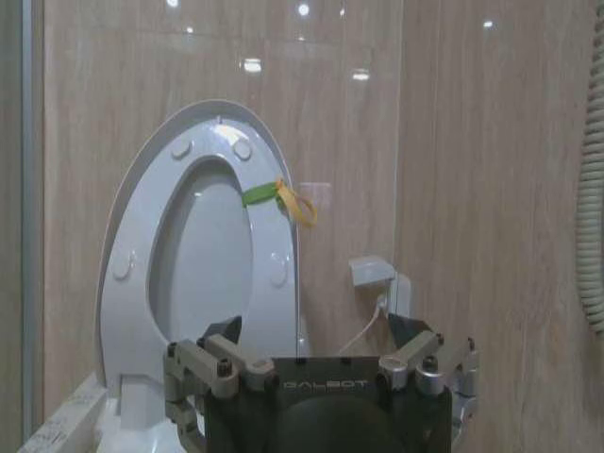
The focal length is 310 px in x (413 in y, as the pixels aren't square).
What's the range from the camera to the point at <235, 264>?
Answer:
0.645 m.
Find the depth of the upright lid at <141, 189>.
Answer:
It's roughly 0.624 m from the lens.
i need the depth for the white wall box at <373, 274>
Answer:
Roughly 0.780 m.
